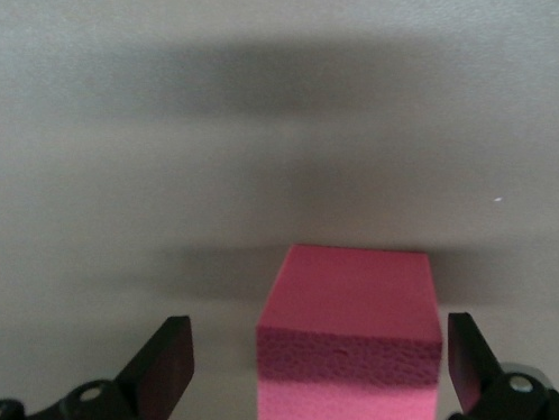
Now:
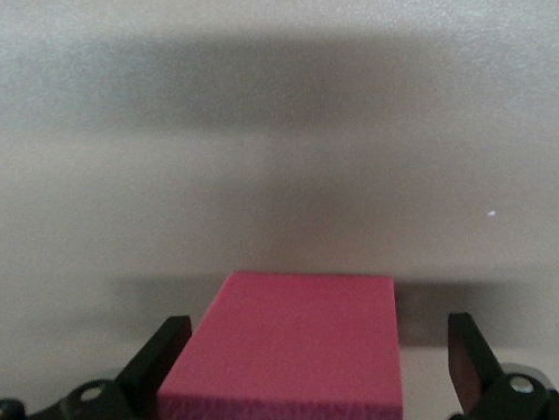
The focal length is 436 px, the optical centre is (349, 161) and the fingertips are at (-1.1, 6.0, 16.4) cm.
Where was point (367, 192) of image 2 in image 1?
[387, 174]
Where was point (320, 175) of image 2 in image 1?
[344, 159]
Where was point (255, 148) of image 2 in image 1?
[287, 136]
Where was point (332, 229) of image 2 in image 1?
[358, 205]
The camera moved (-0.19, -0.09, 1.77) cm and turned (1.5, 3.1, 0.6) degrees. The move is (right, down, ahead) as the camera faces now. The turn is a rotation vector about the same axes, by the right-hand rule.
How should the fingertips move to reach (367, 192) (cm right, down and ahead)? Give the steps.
Same point in image 1: (387, 174)
Lens distortion: small
Without the rotation = (387, 174) rotated by (-1.5, -3.1, -0.6) degrees = (364, 185)
Parallax in y = 185 - 192 = -7 px, too small to triangulate
Depth ≈ 14.7 cm
Right of the camera = (x - centre x) · depth / focal length = (367 - 349) · 14.7 / 436 = 0.6 cm
Down from the camera = (y - centre y) · depth / focal length = (192 - 161) · 14.7 / 436 = 1.0 cm
From the fingertips = (right, down, depth) - fingertips = (0.6, 1.0, 14.7) - (-1.1, 6.0, 16.4) = (1.7, -5.0, -1.7) cm
Between the fingers? no
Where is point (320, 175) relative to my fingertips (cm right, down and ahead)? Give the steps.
Same point in image 1: (344, 159)
Lens distortion: small
Without the rotation = (344, 159) rotated by (-1.5, -3.1, -0.6) degrees = (320, 171)
Parallax in y = 171 - 175 = -4 px, too small to triangulate
Depth ≈ 14.6 cm
Right of the camera = (x - centre x) · depth / focal length = (320 - 349) · 14.6 / 436 = -1.0 cm
Down from the camera = (y - centre y) · depth / focal length = (175 - 161) · 14.6 / 436 = 0.5 cm
From the fingertips = (right, down, depth) - fingertips = (-1.0, 0.5, 14.6) - (-1.1, 6.0, 16.4) = (0.1, -5.5, -1.8) cm
Between the fingers? no
